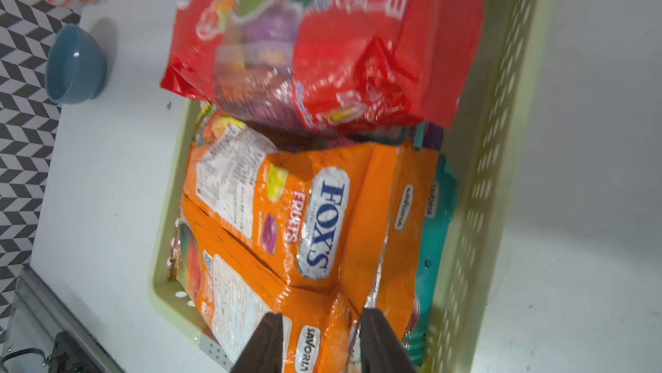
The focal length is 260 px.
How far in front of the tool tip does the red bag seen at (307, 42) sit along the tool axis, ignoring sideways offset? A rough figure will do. 6 centimetres
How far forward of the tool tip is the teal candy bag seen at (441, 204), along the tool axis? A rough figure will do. 7 centimetres
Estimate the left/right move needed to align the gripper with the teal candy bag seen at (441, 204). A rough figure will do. right: 8 centimetres
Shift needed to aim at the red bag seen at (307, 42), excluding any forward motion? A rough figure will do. left: 0 centimetres and up: 8 centimetres
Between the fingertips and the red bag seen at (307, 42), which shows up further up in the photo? the red bag seen at (307, 42)
